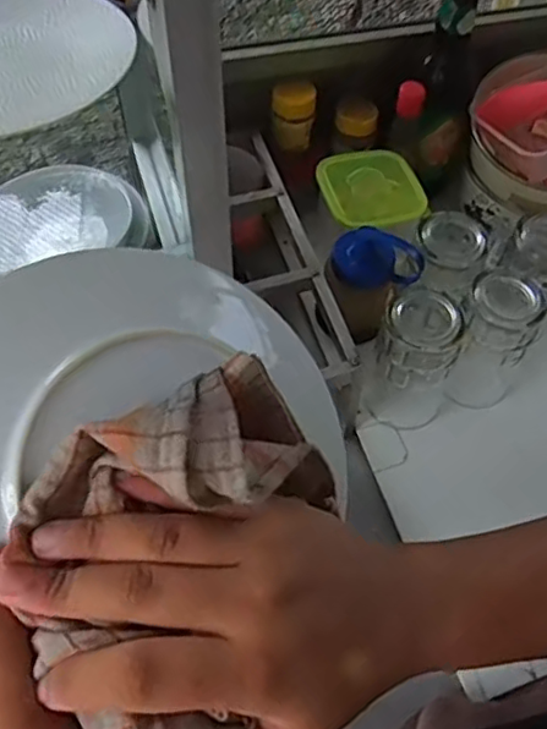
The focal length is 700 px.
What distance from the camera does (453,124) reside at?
0.711 meters

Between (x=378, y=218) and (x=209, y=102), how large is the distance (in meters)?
0.379

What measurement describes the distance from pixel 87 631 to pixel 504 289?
0.495 metres

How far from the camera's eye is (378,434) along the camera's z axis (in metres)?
0.650

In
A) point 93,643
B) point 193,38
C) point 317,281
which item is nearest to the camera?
point 93,643

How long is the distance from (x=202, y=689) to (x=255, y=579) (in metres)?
0.039

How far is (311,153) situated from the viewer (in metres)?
0.745

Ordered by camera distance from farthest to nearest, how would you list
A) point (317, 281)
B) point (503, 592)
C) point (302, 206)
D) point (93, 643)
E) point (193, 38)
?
point (302, 206), point (317, 281), point (503, 592), point (193, 38), point (93, 643)

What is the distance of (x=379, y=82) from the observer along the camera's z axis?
70.8cm

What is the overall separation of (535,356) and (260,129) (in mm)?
362

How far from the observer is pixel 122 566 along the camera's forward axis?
25.4 cm

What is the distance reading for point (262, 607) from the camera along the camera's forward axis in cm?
25.3

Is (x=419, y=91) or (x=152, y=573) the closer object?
(x=152, y=573)

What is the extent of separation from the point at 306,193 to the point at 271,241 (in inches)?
2.61

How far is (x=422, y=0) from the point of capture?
0.804m

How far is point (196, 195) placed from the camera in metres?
0.347

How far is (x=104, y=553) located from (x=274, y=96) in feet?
1.834

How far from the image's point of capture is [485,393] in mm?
670

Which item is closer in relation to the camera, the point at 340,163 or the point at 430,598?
the point at 430,598

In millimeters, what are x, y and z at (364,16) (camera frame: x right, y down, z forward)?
(109, -419, 823)

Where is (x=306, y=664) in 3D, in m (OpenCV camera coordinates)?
(0.012, 0.107, 0.256)

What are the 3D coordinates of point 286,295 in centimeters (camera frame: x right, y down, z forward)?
(1.5, -7.2, 72.6)

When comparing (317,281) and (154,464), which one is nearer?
(154,464)
